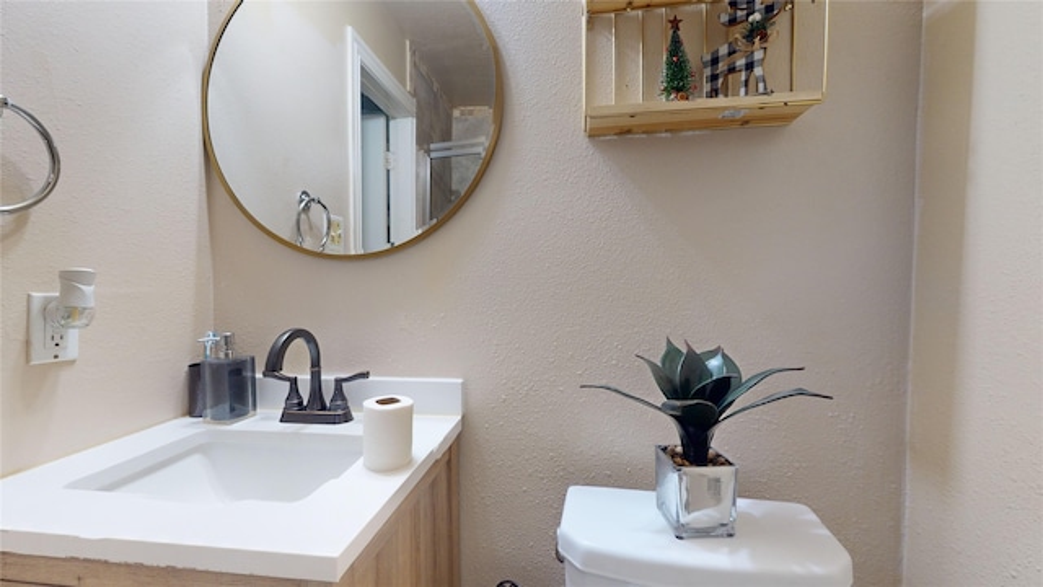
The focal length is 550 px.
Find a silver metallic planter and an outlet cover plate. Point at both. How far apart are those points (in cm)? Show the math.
Silver metallic planter: pixel (695, 498), depth ~ 79.9 cm
Outlet cover plate: pixel (49, 335), depth ~ 81.7 cm
Offset across the image ~ 98.4 cm
Depth offset = 81.7 - 79.9 = 1.8 cm
Total distance = sqrt(offset across the image**2 + depth offset**2) = sqrt(98.4**2 + 1.8**2) = 98.4 cm
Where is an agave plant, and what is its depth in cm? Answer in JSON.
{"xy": [703, 395], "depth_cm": 81.5}
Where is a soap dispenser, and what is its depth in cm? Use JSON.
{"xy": [227, 380], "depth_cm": 102.3}
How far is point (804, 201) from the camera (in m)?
0.981
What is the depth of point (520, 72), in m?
1.051
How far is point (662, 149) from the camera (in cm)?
101.6
